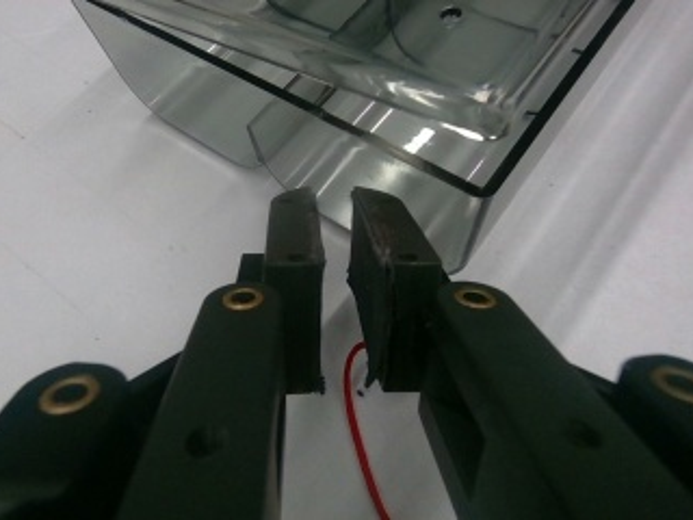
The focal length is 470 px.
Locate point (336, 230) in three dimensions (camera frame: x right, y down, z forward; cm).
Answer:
(-0.3, -0.8, 12.8)

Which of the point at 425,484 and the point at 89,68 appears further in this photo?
the point at 89,68

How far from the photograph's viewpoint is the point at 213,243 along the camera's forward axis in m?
0.131

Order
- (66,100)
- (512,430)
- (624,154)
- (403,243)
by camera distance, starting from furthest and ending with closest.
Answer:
(66,100) → (624,154) → (403,243) → (512,430)

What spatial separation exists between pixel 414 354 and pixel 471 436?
17mm

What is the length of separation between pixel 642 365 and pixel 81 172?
0.155 metres

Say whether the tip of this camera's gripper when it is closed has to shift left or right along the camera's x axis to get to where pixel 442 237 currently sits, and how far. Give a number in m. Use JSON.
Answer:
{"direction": "right", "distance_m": 0.023}

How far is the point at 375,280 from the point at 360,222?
0.016 m

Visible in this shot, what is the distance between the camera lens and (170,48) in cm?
10.6

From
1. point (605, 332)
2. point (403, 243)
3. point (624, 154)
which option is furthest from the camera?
point (624, 154)

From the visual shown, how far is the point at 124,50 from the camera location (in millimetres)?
125

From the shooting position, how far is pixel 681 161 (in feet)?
0.438

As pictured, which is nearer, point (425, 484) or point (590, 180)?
point (425, 484)

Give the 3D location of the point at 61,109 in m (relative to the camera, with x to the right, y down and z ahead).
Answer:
(-0.102, -0.054, 0.159)

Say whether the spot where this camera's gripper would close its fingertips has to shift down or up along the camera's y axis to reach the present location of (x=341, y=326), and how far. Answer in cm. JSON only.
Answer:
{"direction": "down", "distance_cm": 2.1}

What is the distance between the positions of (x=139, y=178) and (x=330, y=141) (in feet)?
0.256

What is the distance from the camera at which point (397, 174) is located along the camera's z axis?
89 mm

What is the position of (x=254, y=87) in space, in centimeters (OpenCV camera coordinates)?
(-1.9, -3.6, 9.6)

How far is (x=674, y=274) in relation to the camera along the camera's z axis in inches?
4.70

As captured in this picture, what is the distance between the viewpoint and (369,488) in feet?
0.331

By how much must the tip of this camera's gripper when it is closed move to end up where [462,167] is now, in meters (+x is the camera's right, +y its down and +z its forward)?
(0.037, -0.022, 0.029)

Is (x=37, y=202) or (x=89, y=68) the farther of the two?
(x=89, y=68)

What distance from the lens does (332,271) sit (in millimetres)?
123

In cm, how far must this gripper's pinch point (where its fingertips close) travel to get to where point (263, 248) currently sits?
2.9

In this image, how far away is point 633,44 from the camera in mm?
154

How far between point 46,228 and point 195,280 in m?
0.054
